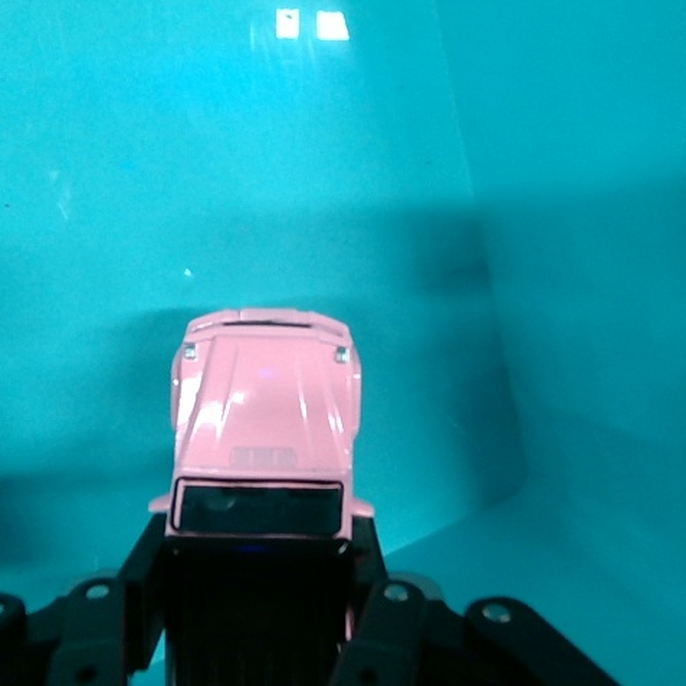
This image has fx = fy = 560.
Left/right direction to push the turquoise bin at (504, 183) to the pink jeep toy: left.
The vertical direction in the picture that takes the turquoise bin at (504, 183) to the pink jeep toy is down.
